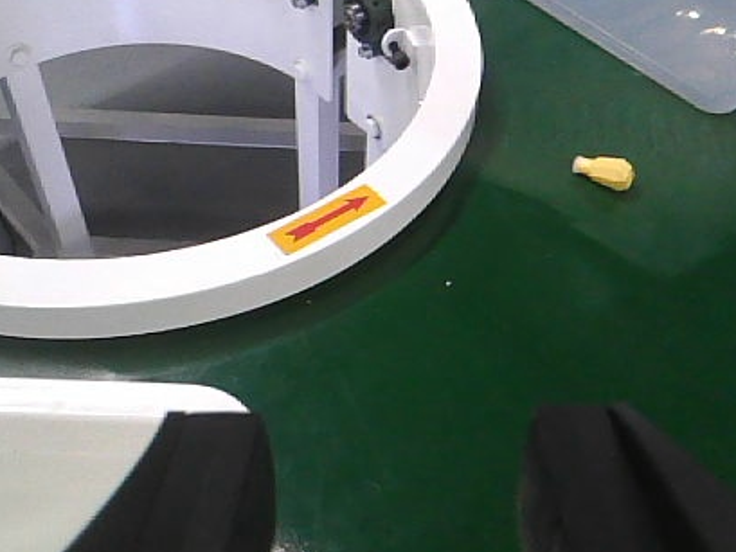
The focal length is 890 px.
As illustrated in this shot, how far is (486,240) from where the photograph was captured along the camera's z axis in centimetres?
64.2

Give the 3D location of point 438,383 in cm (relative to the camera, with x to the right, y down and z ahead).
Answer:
(4.4, 6.8, 56.1)

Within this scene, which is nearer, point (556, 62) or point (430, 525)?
point (430, 525)

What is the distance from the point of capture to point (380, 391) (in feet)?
1.829

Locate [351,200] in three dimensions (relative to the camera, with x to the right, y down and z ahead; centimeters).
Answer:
(-1.1, -5.2, 61.4)

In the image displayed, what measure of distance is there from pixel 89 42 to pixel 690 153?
0.705 metres

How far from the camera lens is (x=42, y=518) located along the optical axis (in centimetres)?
32.1

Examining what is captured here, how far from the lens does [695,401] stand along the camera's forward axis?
55.2 centimetres

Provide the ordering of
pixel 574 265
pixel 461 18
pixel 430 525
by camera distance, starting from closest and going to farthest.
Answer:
pixel 430 525 < pixel 574 265 < pixel 461 18

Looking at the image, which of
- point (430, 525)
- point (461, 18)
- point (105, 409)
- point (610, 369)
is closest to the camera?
point (105, 409)

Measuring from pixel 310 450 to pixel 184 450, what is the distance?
0.437m

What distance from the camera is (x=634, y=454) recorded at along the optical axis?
9.8cm

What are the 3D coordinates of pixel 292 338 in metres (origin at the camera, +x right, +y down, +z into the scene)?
(-0.049, 0.041, 0.583)

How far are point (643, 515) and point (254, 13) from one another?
3.283ft

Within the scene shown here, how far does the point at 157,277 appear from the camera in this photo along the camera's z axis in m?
0.566

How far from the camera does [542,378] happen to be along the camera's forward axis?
1.850 feet

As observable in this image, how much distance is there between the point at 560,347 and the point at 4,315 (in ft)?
1.135

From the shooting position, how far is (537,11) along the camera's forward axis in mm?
832

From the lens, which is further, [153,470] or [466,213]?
[466,213]

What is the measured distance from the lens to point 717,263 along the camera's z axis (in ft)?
2.054

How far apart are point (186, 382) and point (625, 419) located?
481 mm

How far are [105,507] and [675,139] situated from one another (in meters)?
0.689

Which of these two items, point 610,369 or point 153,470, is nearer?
point 153,470
